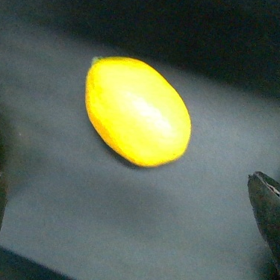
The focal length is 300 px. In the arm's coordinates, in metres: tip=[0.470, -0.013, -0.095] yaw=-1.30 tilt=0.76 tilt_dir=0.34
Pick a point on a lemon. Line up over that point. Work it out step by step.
Lemon: at (137, 111)
Where the gripper would land: (121, 184)
Gap right in the picture ≈ 0.010 m
Gap up in the picture ≈ 0.045 m
Picture right, in the arm's axes = (cos(yaw), sin(yaw)) = (cos(-1.30), sin(-1.30)) = (0.267, -0.964)
Picture up, in the arm's axes = (-sin(yaw), cos(yaw)) = (0.964, 0.267)
Move = gap right × picture right + gap up × picture up = 0.010 × (0.267, -0.964) + 0.045 × (0.964, 0.267) = (0.046, 0.002) m
Target = tip + move = (0.470, -0.013) + (0.046, 0.002) = (0.516, -0.011) m
Length of the move = √(0.046² + 0.002²) = 0.046 m
Lined up before the move (within 0.02 m)? 0.046 ≥ 0.02, so no
